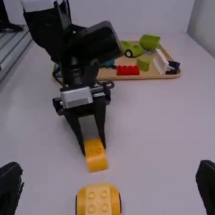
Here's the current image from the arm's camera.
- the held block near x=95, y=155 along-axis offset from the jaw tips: 16.5 cm
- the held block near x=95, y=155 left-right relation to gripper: left
